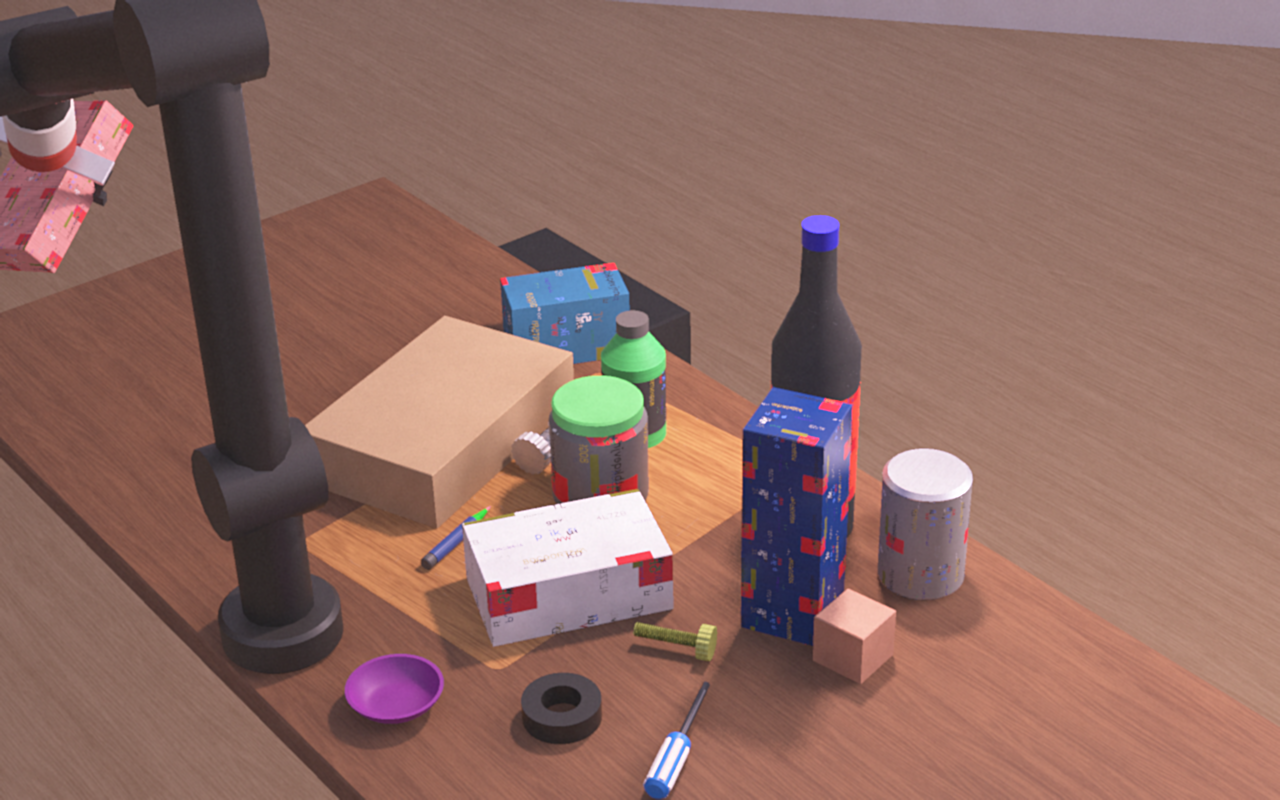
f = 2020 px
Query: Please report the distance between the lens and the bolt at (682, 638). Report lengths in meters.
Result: I'd say 1.65 m.
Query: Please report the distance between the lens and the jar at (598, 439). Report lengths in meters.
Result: I'd say 1.77 m.
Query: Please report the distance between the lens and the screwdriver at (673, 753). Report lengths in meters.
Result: I'd say 1.53 m.
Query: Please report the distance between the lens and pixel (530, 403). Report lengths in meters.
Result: I'd say 1.90 m.
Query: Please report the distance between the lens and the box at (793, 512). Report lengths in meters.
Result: I'd say 1.60 m.
